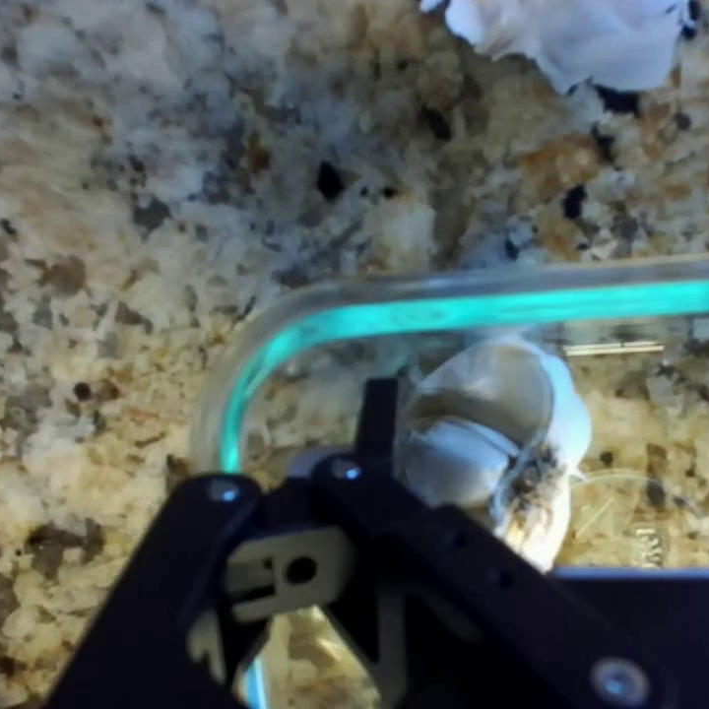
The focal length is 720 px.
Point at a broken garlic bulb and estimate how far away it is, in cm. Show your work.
Location: (601, 40)
Endpoints: (473, 46), (674, 46)
Size in pixels = 674 - 473 = 201 px
Actual size ≈ 4.4 cm
Distance from the camera = focal length · actual size / size in pixels = 720 · 4.4 / 201 = 15.8 cm
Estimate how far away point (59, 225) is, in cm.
17.7
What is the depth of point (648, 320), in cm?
17.5
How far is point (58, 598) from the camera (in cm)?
19.5
